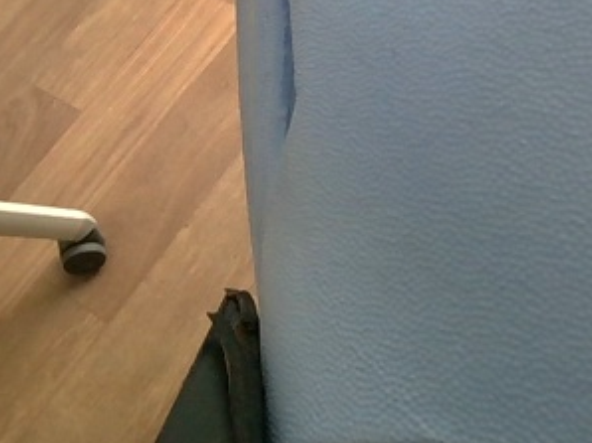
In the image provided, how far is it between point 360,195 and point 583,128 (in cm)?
1.9

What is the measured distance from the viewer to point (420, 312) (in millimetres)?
68

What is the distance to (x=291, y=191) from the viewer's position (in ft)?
0.263

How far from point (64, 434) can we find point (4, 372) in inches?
4.00

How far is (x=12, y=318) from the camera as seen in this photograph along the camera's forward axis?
0.848m

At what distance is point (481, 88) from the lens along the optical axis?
2.65 inches

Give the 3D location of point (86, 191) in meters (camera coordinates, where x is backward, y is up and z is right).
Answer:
(-0.906, 0.034, -0.245)

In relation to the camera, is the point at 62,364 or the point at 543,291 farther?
the point at 62,364

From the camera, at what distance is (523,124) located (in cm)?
6.6

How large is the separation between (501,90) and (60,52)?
103.6 centimetres

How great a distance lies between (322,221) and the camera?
0.075 metres

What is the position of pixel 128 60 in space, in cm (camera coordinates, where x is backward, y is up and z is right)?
(-99.7, 20.8, -21.7)

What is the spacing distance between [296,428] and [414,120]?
0.029m

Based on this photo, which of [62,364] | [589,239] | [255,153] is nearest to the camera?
[589,239]

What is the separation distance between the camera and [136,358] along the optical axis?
0.801 m

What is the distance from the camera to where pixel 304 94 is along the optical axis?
0.261ft

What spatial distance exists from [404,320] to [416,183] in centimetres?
1.2

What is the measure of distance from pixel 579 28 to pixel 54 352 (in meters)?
0.818

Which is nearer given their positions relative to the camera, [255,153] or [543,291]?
[543,291]

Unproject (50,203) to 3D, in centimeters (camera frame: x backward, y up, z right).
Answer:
(-90.6, 2.0, -28.7)

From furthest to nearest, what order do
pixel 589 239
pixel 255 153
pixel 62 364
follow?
pixel 62 364 → pixel 255 153 → pixel 589 239

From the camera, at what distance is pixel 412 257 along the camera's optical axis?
0.227ft
